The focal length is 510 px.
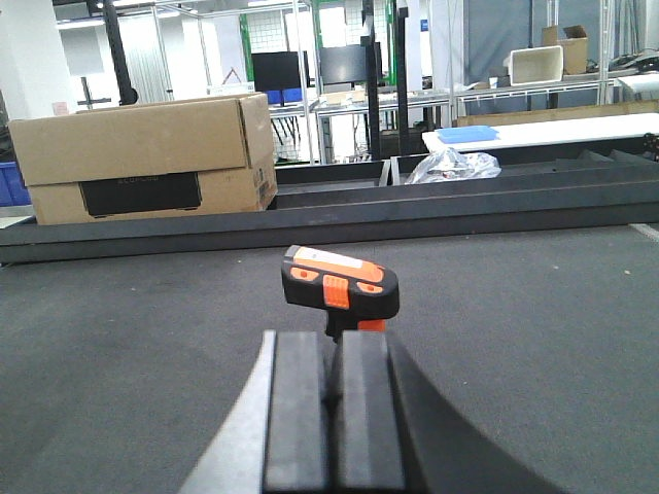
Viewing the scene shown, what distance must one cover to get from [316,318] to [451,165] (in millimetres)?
1110

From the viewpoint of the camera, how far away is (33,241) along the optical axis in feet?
3.523

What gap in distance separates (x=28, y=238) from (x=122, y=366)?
574 mm

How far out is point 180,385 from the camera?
0.604 m

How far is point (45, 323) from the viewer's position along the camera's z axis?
806 mm

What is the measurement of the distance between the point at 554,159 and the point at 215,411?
1729 millimetres

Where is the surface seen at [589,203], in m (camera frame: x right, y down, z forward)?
(0.471, -0.052, 0.934)

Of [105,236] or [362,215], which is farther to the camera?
[105,236]

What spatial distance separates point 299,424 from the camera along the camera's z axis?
8.5cm

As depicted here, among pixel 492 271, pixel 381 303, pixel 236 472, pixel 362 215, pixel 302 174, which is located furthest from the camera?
pixel 302 174

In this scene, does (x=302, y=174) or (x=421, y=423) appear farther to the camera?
(x=302, y=174)

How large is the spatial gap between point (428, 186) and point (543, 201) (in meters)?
0.305

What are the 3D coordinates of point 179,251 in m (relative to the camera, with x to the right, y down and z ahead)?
(-0.312, 0.042, 1.058)

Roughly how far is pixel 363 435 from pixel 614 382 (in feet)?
1.764

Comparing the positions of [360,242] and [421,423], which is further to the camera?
[360,242]

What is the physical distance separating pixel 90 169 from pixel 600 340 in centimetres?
94.6

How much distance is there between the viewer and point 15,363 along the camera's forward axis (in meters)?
0.695

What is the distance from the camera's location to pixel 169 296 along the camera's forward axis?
2.788ft

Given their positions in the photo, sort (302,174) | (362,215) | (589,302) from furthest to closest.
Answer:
(302,174) > (362,215) > (589,302)

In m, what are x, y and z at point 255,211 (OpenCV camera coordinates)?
(-0.149, -0.040, 1.019)

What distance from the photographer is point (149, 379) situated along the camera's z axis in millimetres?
623

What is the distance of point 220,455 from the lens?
0.079 metres

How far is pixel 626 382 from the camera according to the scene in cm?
52.0
